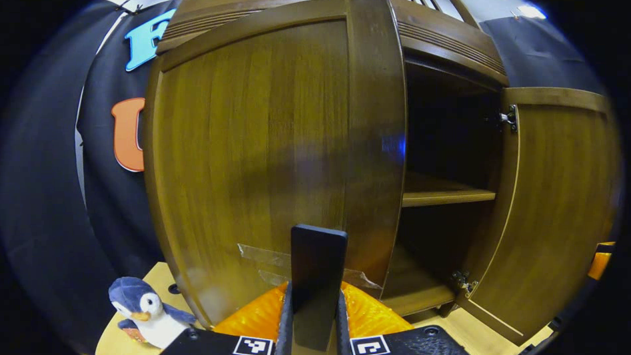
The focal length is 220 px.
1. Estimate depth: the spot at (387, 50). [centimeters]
About 11.0 centimetres
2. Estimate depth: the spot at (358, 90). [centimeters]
About 12.0 centimetres
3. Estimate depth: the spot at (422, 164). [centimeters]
About 49.9 centimetres
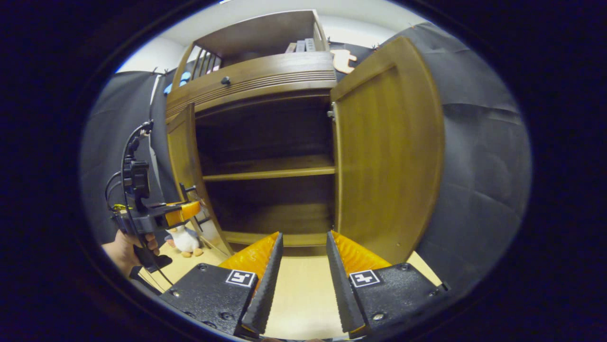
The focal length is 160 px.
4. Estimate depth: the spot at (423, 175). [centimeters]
About 11.2 centimetres
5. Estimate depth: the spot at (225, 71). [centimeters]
About 29.2 centimetres
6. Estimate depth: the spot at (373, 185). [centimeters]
About 21.4 centimetres
